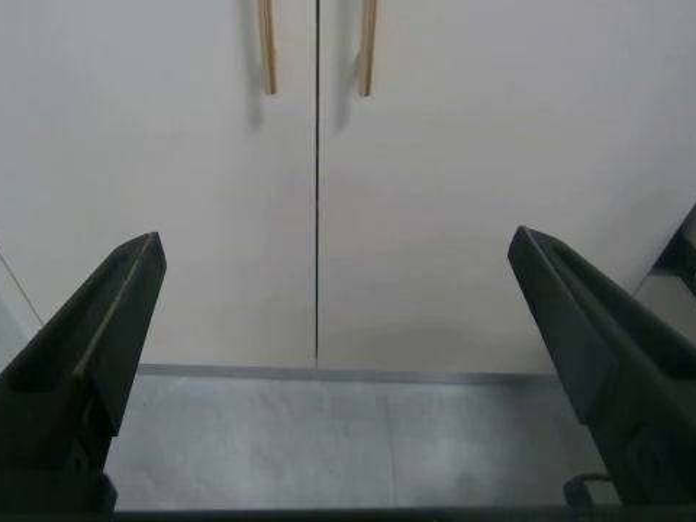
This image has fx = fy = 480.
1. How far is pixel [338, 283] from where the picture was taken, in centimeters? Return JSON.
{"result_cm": 52.6}
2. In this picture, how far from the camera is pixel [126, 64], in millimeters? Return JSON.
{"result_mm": 372}
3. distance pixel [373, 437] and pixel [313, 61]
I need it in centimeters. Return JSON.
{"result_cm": 53.1}
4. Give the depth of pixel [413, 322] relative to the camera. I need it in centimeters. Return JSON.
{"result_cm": 57.2}
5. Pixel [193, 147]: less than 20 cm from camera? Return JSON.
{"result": false}
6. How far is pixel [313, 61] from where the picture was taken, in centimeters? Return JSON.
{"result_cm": 36.5}
